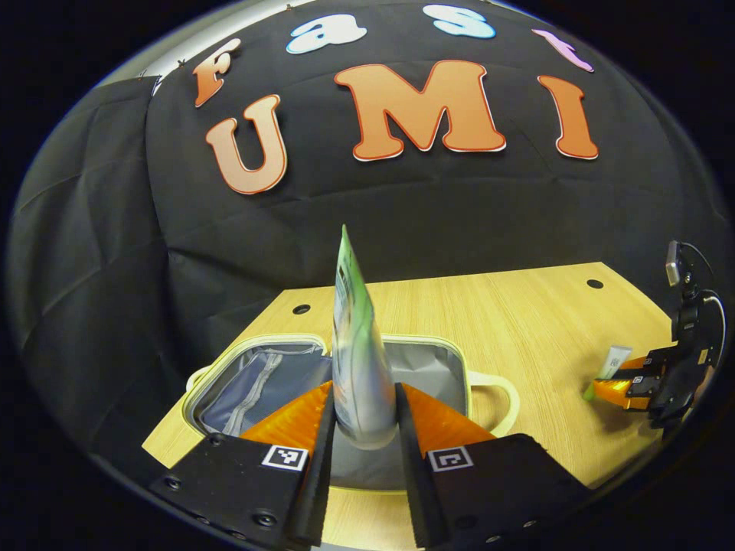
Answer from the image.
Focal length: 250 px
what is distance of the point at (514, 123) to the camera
approximately 39.1 cm
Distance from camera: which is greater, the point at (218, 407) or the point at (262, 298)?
the point at (262, 298)
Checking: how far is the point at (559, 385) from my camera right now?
approximately 26.9 cm
